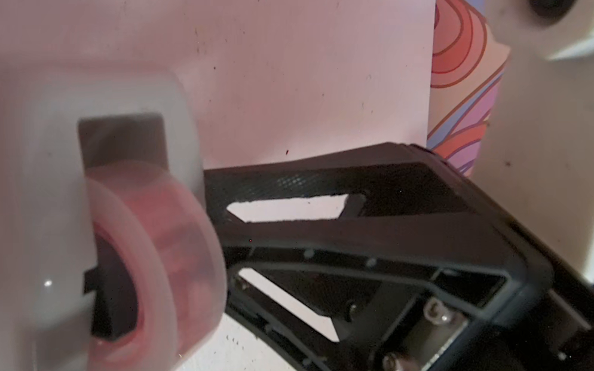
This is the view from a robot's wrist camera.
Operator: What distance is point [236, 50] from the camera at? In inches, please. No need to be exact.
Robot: 7 in
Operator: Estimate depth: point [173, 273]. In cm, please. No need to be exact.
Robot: 8 cm
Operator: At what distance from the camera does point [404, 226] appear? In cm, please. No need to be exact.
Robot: 11 cm
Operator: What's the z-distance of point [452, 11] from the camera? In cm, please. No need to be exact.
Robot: 60 cm
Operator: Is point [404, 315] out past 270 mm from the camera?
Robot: no
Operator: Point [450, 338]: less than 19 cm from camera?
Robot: yes
